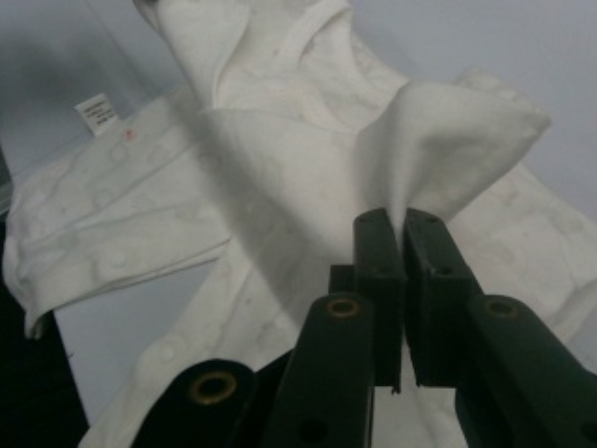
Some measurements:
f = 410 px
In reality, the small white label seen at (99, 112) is 21 mm wide.
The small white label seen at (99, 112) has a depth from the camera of 275 mm.
